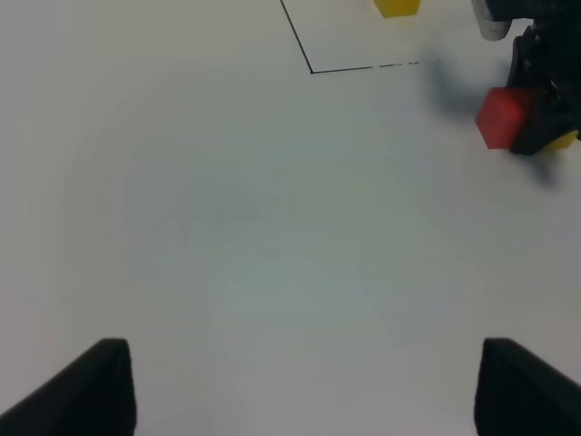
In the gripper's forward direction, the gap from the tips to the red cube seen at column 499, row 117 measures 14 inches.
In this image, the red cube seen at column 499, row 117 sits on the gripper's right.
